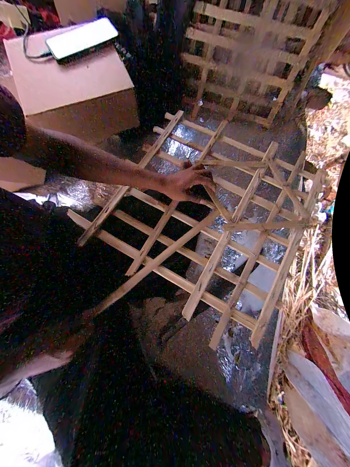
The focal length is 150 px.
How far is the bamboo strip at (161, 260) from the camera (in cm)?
35.2
